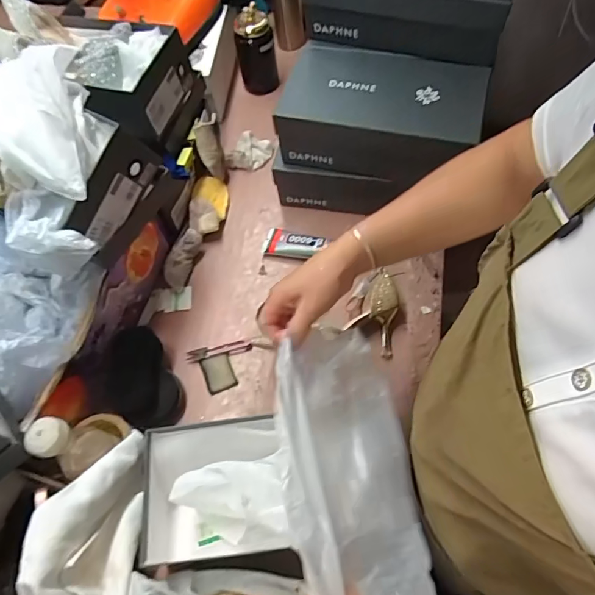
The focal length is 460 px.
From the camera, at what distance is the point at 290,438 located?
0.432m

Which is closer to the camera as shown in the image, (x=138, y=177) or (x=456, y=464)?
(x=456, y=464)

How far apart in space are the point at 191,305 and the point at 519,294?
1.877 ft

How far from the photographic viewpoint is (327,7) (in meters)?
0.719

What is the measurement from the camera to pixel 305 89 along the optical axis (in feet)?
2.325

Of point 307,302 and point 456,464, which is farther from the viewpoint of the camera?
point 307,302

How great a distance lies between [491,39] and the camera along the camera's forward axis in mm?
659

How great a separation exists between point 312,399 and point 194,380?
27.6cm

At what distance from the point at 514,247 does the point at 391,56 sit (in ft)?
1.789

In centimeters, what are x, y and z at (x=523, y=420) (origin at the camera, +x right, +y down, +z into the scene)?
(13.8, 7.6, 27.5)

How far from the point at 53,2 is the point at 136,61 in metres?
0.813

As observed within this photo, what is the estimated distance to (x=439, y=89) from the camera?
67.7cm

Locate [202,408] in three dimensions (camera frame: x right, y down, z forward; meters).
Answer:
(-0.143, 0.167, 0.689)

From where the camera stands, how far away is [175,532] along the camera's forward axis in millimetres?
589

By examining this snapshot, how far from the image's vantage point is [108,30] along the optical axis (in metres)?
0.776

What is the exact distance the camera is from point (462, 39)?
0.672m

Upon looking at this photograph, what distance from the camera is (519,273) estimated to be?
0.298 metres

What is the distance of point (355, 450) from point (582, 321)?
318mm

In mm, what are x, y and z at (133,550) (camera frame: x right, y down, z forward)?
(-197, 304, 545)

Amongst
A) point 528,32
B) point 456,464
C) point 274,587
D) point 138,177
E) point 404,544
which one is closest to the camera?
point 456,464

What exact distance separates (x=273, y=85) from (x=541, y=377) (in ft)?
2.990

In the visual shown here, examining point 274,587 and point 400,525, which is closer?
point 400,525

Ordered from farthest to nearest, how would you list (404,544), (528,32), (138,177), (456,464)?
(528,32) > (138,177) > (404,544) > (456,464)
